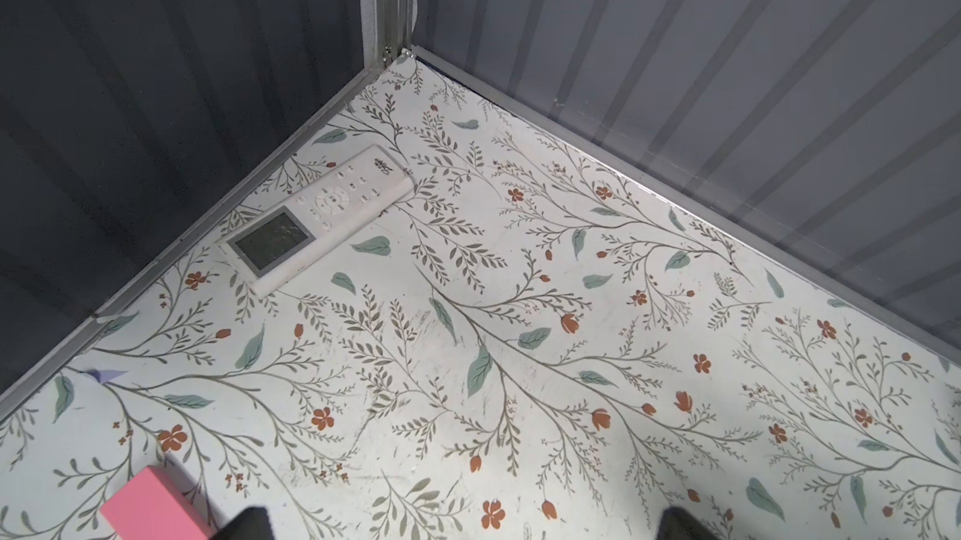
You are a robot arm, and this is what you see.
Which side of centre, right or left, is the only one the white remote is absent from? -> Right
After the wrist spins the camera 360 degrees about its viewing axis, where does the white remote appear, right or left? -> Left
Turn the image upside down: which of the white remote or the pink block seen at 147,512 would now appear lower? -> The white remote
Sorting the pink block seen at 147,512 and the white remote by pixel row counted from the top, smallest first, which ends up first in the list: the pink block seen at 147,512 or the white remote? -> The white remote
